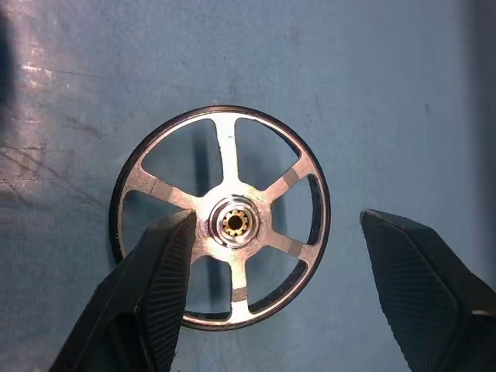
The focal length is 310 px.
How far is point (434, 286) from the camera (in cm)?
6.7
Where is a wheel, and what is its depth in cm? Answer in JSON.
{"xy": [233, 212], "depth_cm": 10.9}
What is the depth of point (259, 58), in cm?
17.3
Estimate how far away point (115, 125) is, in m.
0.12
